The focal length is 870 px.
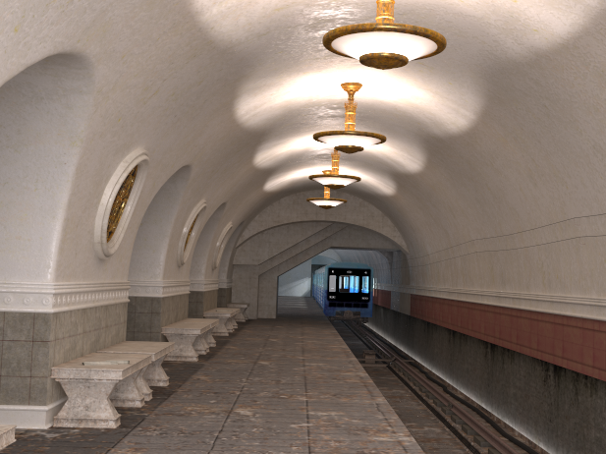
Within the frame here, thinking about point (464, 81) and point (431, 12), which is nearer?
point (431, 12)

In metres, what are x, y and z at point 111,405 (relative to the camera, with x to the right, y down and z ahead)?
(-1.67, 1.55, 7.72)

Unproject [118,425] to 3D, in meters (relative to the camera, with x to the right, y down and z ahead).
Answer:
(-1.60, 1.72, 7.70)

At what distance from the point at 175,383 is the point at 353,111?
427 cm

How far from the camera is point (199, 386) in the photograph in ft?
34.6

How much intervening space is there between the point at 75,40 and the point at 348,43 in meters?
2.13

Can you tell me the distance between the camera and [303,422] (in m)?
8.17

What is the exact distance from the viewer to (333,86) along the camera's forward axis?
474 inches

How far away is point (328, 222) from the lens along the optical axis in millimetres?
27066

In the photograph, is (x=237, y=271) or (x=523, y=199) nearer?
(x=523, y=199)

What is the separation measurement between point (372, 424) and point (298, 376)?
3.80m

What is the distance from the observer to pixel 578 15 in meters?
7.01

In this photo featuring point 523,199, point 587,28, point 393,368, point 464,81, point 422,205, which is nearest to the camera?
point 587,28

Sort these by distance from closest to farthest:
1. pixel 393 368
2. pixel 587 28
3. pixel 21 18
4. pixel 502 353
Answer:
pixel 21 18 < pixel 587 28 < pixel 502 353 < pixel 393 368

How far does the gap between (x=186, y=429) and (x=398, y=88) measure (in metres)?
6.01

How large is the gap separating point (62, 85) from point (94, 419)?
112 inches

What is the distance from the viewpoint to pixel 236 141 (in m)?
13.5

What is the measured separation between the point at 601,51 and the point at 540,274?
18.3ft

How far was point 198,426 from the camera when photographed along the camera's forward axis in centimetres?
777

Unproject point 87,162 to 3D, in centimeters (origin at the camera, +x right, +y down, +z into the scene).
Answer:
(-188, -56, 771)

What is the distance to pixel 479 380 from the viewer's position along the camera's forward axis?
16.8 m

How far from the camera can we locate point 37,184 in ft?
24.6
